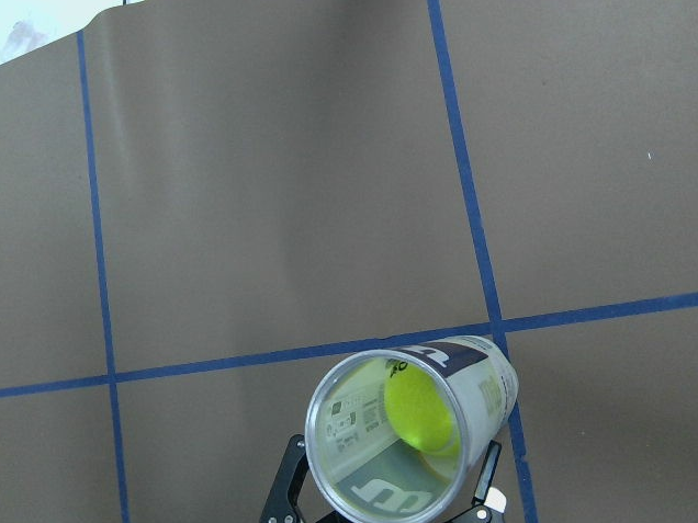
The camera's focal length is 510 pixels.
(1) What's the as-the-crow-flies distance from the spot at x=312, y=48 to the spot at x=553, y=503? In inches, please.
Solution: 17.5 in
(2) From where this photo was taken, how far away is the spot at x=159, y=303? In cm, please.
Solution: 52.6 cm
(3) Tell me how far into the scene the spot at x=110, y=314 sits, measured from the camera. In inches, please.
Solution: 21.6 in
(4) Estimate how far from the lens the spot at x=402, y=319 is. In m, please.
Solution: 0.437 m
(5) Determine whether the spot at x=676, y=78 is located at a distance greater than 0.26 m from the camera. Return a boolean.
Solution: true
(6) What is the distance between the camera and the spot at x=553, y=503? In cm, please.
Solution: 38.7 cm
